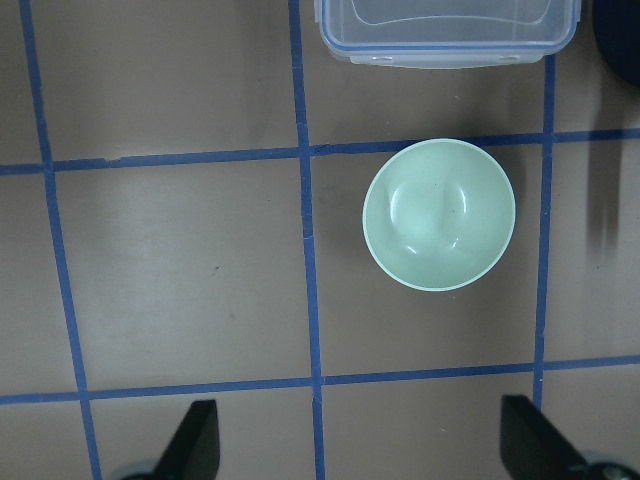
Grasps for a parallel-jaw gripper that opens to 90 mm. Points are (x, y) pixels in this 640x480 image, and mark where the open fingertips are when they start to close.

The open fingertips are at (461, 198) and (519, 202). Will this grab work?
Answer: Yes

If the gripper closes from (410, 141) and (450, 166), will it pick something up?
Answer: No

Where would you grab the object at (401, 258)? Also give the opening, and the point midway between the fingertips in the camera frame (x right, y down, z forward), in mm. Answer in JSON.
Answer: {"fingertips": [[445, 185], [472, 136]], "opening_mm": 50, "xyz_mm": [123, -70, 428]}

